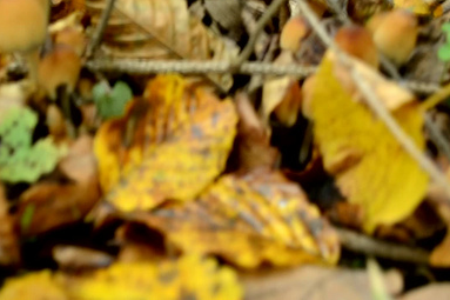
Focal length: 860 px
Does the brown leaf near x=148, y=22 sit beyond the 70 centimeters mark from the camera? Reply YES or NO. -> NO
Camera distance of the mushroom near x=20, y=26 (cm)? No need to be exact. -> Seen from the camera, the mushroom near x=20, y=26 lies at a depth of 29 centimeters.
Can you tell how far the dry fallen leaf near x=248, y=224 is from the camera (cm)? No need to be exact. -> In this image, the depth of the dry fallen leaf near x=248, y=224 is roughly 29 centimeters.
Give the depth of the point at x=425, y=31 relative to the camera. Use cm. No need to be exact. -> The distance from the camera to the point at x=425, y=31 is 35 centimeters.
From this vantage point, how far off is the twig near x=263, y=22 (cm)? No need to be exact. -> The camera sees the twig near x=263, y=22 at a depth of 31 centimeters.
